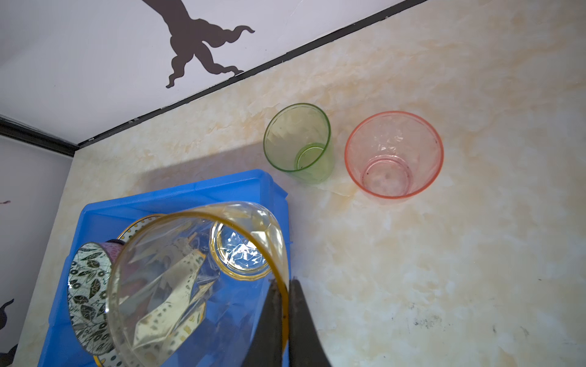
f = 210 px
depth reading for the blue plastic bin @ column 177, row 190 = 11 inches
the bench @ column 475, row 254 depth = 9 inches
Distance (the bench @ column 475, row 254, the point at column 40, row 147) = 41 inches
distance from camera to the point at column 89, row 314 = 10 inches
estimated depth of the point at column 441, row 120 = 11 inches
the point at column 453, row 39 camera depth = 12 inches
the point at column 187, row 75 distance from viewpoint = 19 inches
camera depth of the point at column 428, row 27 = 12 inches
